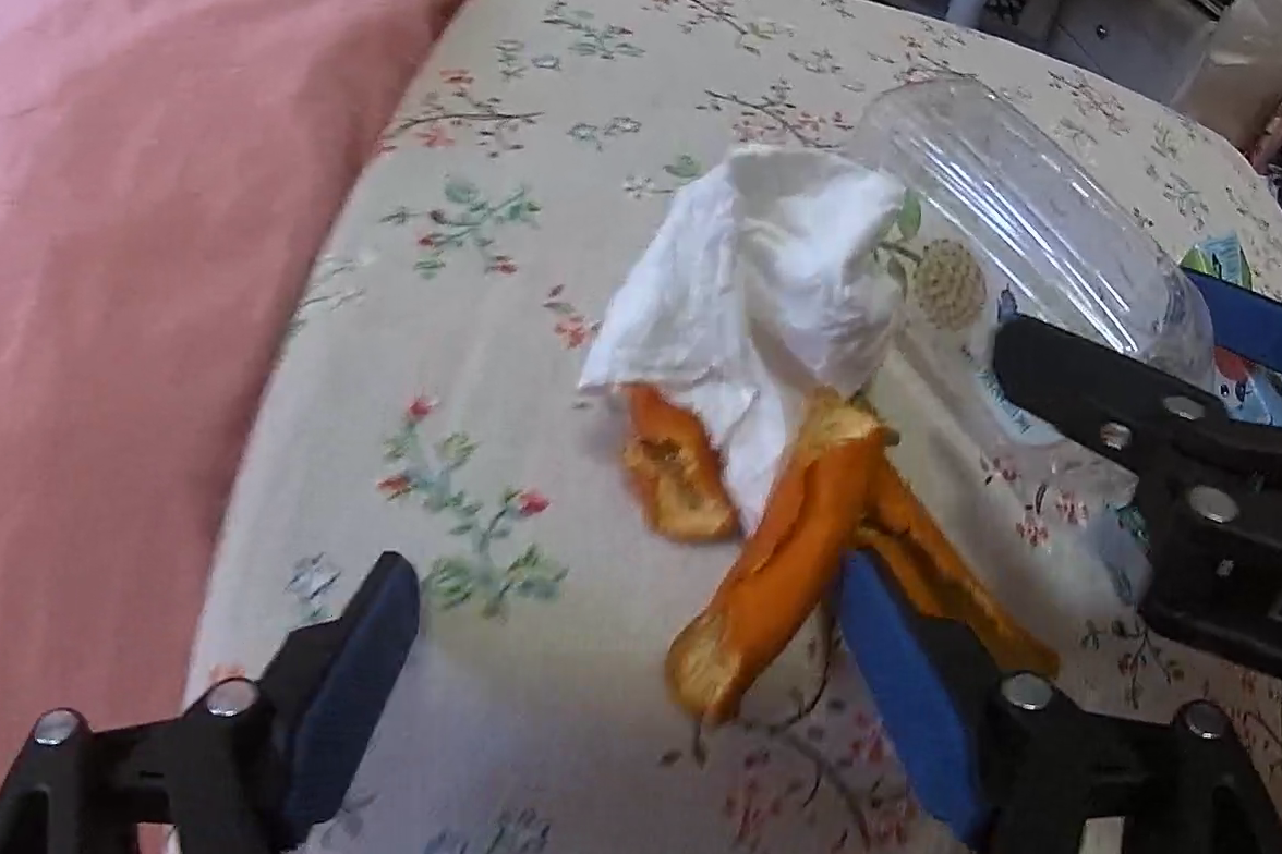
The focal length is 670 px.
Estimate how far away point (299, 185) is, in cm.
17.5
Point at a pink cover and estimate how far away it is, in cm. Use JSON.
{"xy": [159, 48], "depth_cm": 16.2}
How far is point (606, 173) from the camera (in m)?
0.198
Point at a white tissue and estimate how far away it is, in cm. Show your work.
Pixel: (759, 294)
Opposite edges: (660, 228), (862, 387)
Size in the image = √((862 − 660)² + (387 − 228)²) = 257 px
Physical size ≈ 5.0 cm
Distance from the camera = focal length × physical size ÷ size in the image = 670 × 5.0 ÷ 257 = 13.0 cm
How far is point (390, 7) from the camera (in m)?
0.217
